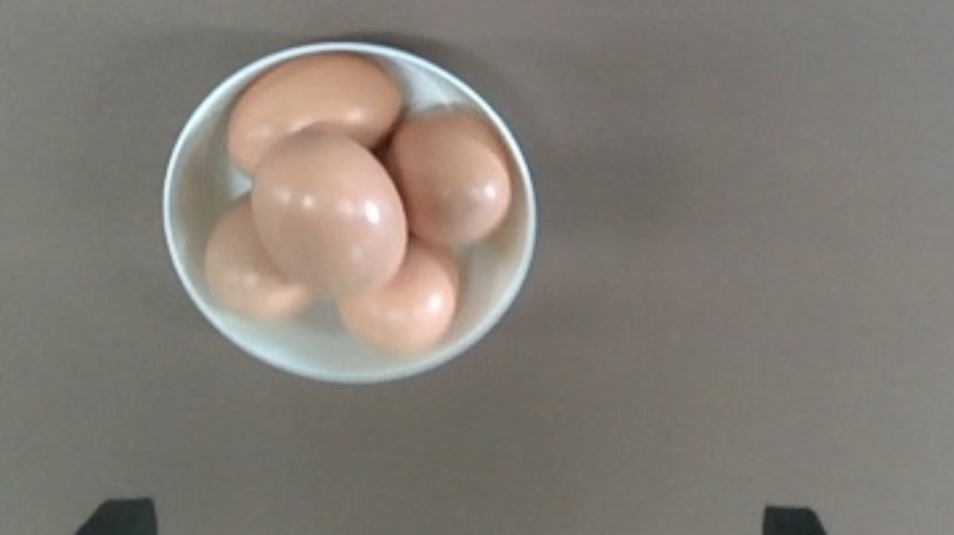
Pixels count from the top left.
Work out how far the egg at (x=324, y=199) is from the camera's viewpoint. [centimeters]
Maybe 30.8 cm.

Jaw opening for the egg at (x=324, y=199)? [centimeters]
Best guess: 4.4 cm.

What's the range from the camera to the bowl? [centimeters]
The depth is 35.3 cm.

